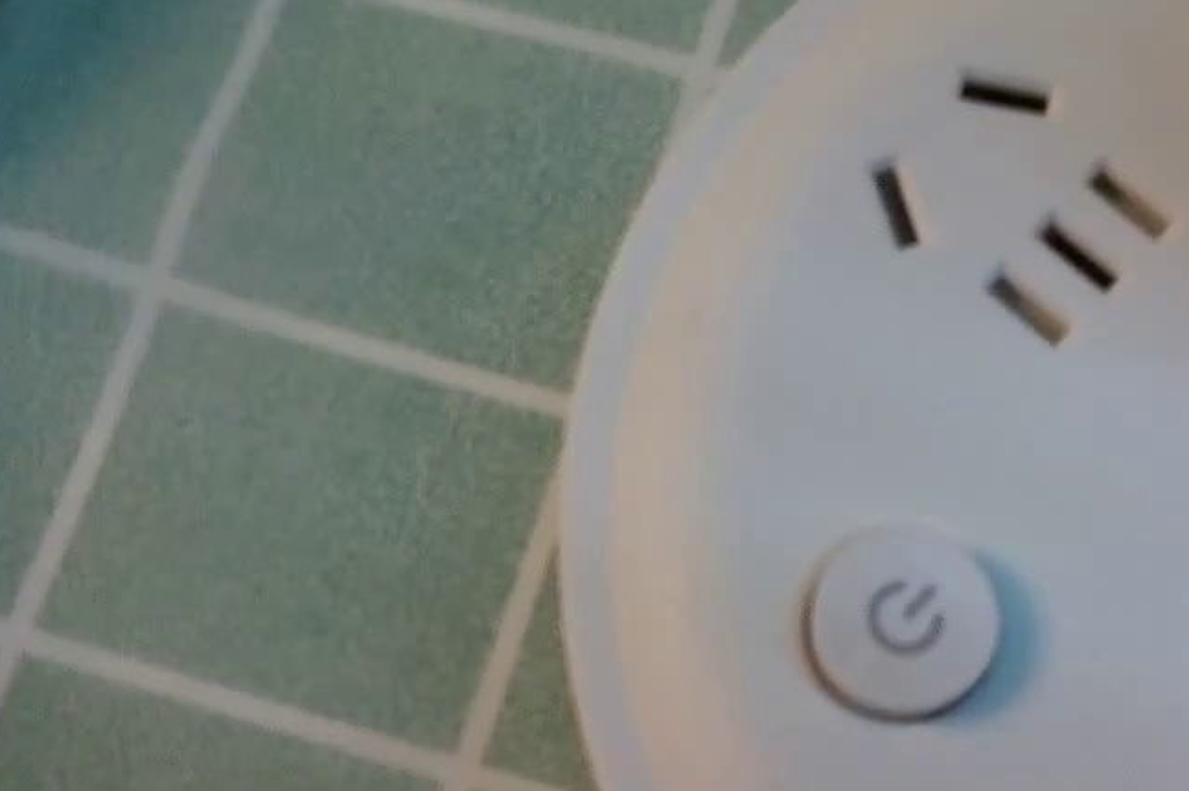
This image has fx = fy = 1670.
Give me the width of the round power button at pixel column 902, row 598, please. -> Around 1.5cm across.
